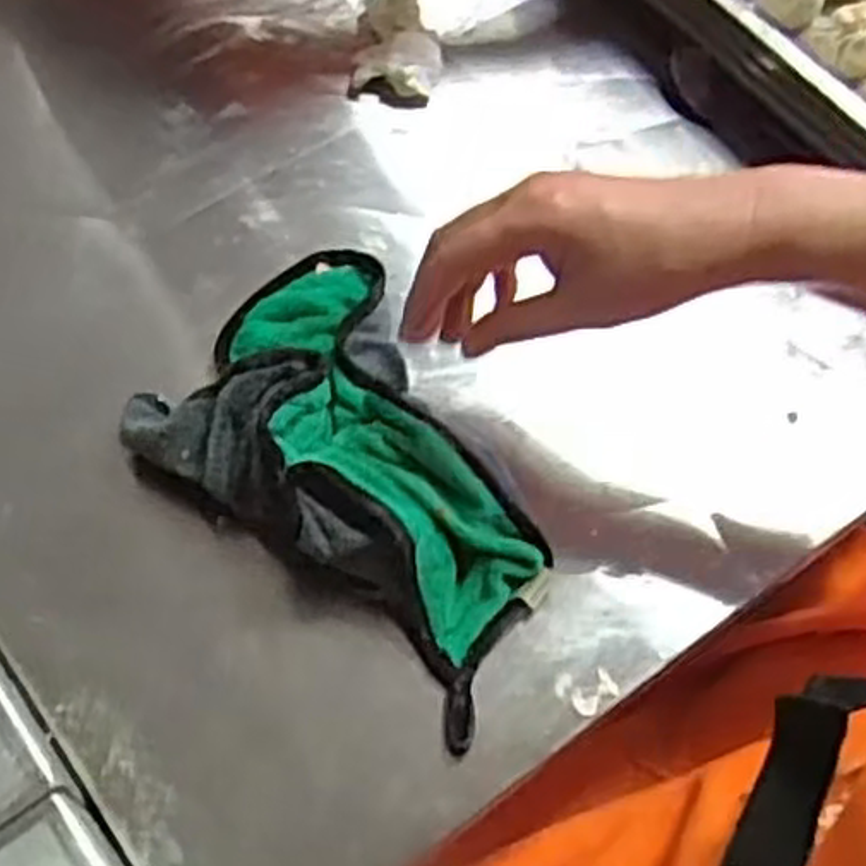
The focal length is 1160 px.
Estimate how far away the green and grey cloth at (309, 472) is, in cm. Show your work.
Opposite edges: (122, 408), (474, 735)
Physical size ≈ 23.5 cm
Size in the image = sqrt((474 - 122)^2 + (735 - 408)^2) = 480 px
Depth = focal length * physical size / size in the image = 1160 * 23.5 / 480 = 56.8 cm
